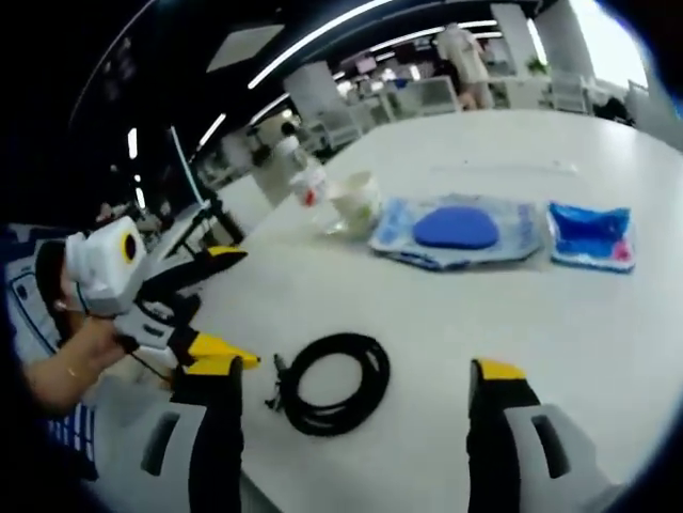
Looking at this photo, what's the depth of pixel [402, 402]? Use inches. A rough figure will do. 6 in
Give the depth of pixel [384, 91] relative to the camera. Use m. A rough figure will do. 2.75 m
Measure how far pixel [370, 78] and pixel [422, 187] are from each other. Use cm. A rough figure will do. 345 cm
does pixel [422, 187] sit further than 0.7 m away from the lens Nope
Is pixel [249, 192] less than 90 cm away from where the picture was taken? Nope
